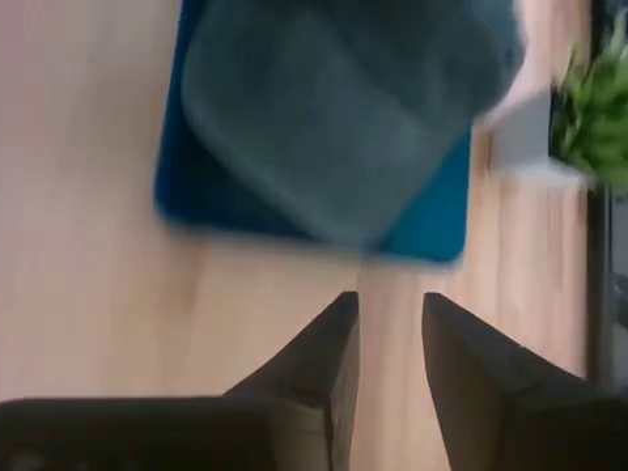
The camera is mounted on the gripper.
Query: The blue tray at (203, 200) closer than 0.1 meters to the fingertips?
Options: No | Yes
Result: No
